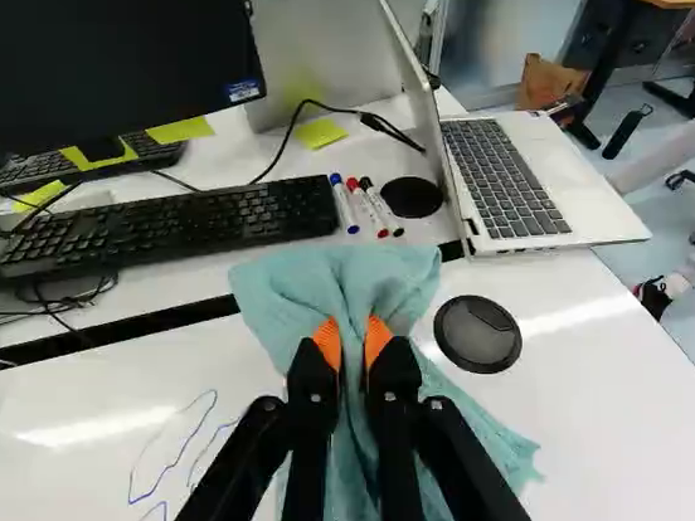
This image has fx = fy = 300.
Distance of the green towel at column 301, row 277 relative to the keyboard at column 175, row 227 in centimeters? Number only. 30.8
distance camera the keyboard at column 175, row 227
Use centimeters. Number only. 39.7
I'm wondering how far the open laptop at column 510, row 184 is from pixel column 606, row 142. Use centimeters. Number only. 195.5
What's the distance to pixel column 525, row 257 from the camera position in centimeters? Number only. 37.3
